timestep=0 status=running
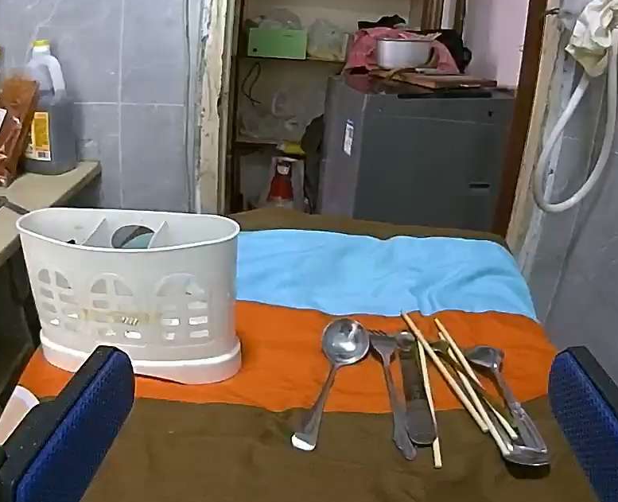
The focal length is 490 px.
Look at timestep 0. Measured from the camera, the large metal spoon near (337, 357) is 44.2 cm away.
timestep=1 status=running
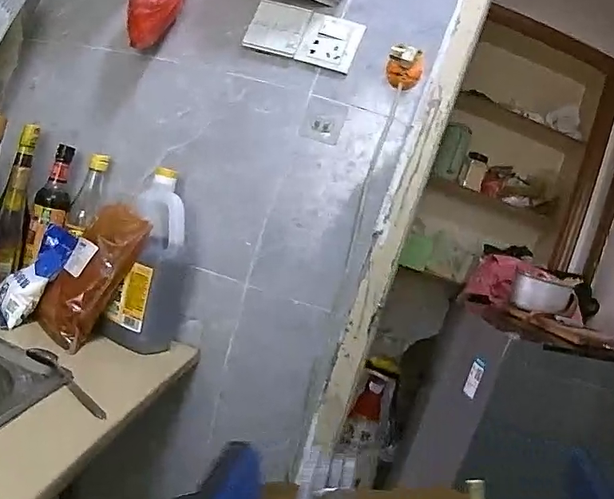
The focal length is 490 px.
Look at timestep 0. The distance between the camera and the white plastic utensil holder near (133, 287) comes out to 35.5 cm.
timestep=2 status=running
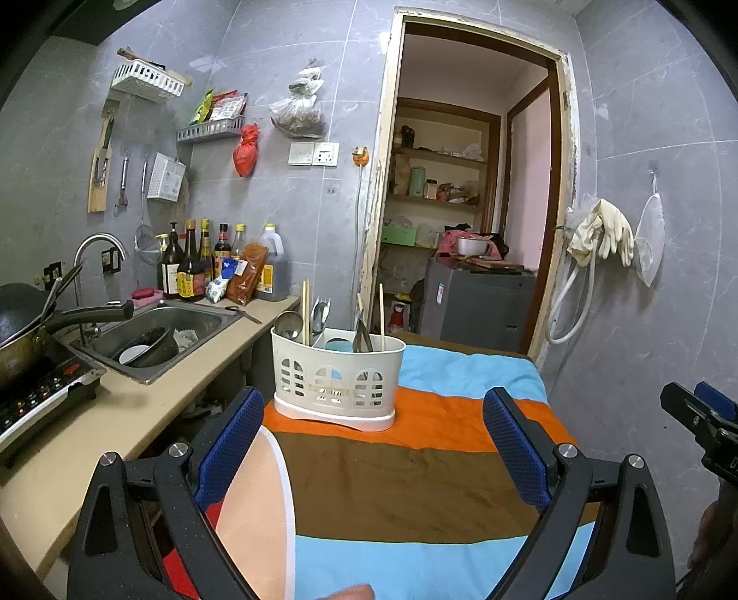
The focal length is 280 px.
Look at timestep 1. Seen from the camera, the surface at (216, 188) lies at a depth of 74.4 cm.
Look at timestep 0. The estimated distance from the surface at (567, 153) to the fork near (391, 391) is 84.4 cm.
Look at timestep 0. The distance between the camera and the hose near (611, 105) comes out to 79.6 cm.
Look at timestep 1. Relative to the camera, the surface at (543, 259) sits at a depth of 195.3 cm.
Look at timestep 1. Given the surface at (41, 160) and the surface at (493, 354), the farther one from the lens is the surface at (493, 354).
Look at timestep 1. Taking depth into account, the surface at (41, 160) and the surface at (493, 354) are 108.1 cm apart.
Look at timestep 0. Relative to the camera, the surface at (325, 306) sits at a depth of 53.1 cm.
